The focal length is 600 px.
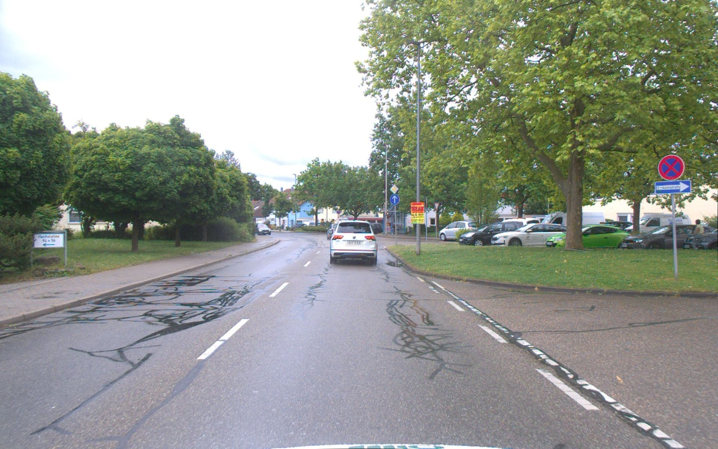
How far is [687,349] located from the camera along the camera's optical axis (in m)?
7.86

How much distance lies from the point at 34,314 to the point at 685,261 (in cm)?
1572

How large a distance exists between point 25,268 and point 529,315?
1357 cm

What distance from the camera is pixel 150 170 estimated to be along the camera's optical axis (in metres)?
24.6

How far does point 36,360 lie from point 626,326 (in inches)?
334

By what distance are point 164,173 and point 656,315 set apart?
65.2ft

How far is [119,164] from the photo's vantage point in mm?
24373

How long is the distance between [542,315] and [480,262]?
363 inches

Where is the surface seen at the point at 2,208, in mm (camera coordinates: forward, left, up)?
(17673, 10613, 357)

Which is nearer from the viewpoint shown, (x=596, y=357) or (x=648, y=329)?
(x=596, y=357)

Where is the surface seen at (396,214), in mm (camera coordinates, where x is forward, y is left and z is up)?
(68997, -3659, 698)

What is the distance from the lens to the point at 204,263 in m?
23.4

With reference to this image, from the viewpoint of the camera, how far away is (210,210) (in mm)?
33379

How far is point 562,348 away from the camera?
310 inches

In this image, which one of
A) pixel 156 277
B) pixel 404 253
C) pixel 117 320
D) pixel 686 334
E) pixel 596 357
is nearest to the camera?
pixel 596 357

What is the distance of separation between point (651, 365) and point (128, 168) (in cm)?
2198

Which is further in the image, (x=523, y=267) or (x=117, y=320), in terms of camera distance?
(x=523, y=267)

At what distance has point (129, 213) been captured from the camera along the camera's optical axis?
26.9 meters

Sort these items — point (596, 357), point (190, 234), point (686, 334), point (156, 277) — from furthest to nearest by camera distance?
point (190, 234), point (156, 277), point (686, 334), point (596, 357)

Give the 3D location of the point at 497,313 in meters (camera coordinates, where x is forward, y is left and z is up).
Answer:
(10.94, -2.40, -1.60)

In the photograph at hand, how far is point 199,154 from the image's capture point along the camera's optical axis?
26616mm

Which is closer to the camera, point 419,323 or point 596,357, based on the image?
point 596,357

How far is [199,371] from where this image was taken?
21.2 feet
